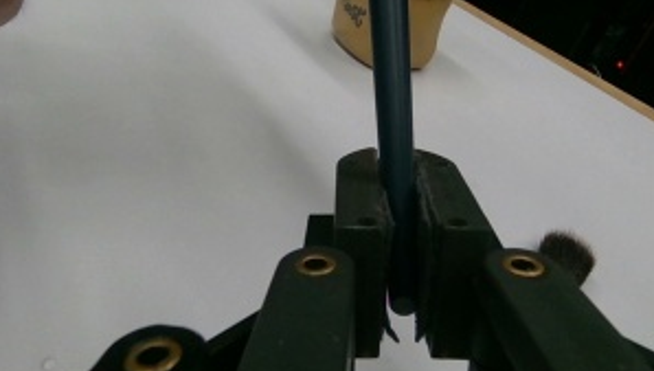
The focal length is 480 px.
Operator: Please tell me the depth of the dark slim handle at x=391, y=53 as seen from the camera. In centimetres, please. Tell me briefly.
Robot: About 7.9 cm from the camera.
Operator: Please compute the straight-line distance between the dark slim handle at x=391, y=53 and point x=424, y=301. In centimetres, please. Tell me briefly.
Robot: Approximately 4.3 cm.
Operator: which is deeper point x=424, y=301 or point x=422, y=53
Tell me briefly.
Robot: The farther one is point x=422, y=53.
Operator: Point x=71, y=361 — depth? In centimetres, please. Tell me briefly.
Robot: Roughly 14.1 cm.
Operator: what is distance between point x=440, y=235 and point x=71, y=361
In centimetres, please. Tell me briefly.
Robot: It's about 11.9 cm.
